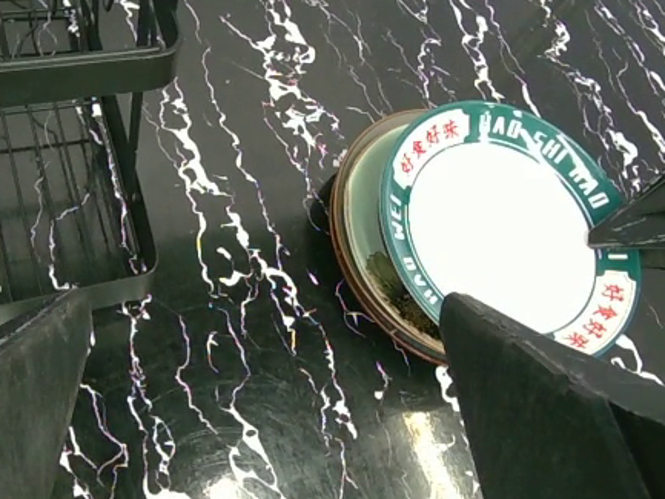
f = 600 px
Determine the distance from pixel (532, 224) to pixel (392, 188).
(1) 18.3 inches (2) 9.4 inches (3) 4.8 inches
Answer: 3
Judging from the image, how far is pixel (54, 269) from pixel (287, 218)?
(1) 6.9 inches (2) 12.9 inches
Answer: 1
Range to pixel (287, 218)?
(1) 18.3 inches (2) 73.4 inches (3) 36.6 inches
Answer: 1
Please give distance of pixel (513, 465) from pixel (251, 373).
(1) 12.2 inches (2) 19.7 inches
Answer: 1
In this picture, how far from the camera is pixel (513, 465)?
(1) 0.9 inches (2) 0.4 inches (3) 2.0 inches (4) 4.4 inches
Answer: 4
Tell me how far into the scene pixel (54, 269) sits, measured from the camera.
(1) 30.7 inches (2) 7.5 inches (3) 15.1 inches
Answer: 3
